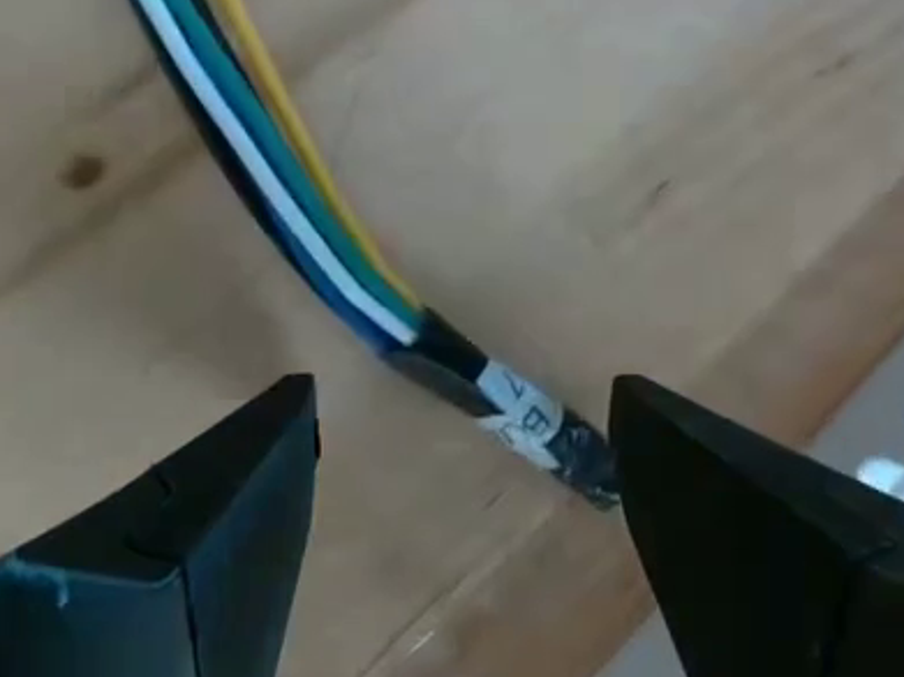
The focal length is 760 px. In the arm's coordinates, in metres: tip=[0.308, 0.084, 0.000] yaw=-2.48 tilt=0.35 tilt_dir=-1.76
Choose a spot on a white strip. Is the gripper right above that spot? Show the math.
White strip: at (225, 114)
Spot straight below the gripper: (467, 404)
Offset right in the picture ≈ -0.034 m
Offset up in the picture ≈ 0.041 m
Picture right, in the arm's axes = (cos(yaw), sin(yaw)) = (cos(-2.48), sin(-2.48)) = (-0.789, -0.614)
Picture up, in the arm's axes = (-sin(yaw), cos(yaw)) = (0.614, -0.789)
Move = offset right × picture right + offset up × picture up = -0.034 × (-0.789, -0.614) + 0.041 × (0.614, -0.789) = (0.052, -0.011) m
New position = tip + move = (0.308, 0.084) + (0.052, -0.011) = (0.360, 0.073) m
Length of the move = √(0.052² + (-0.011)²) = 0.053 m
Lined up (within 0.02 m)? 0.053 ≥ 0.02, so no
